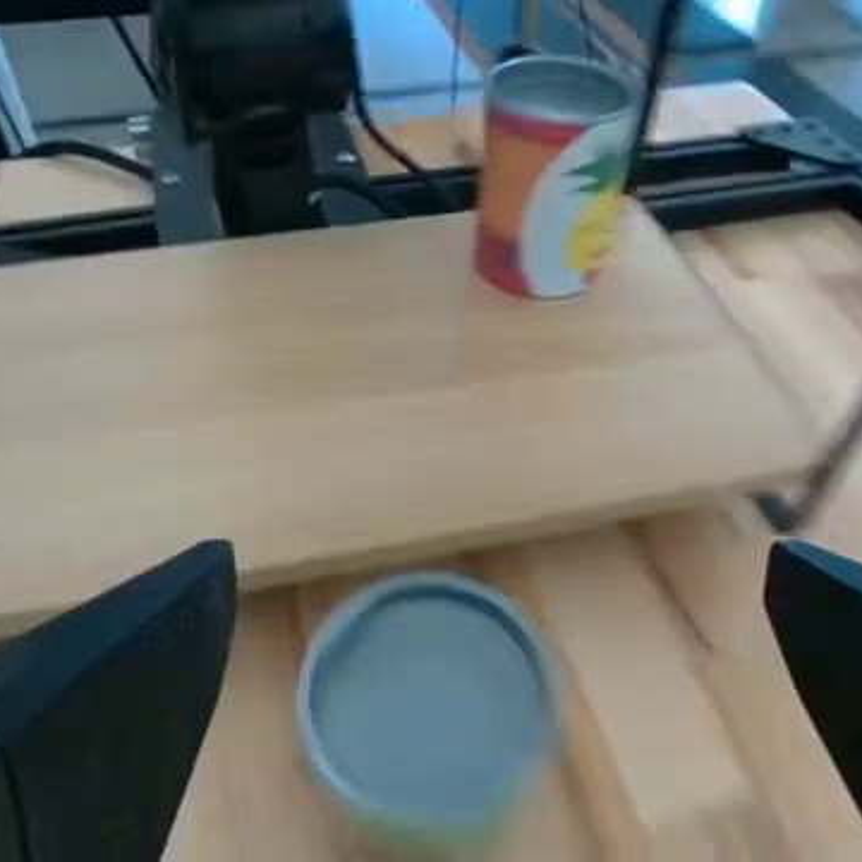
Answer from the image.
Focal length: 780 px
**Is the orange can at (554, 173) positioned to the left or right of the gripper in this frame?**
Going by the photo, right.

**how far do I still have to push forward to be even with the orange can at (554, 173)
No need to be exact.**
Roughly 0.23 meters.

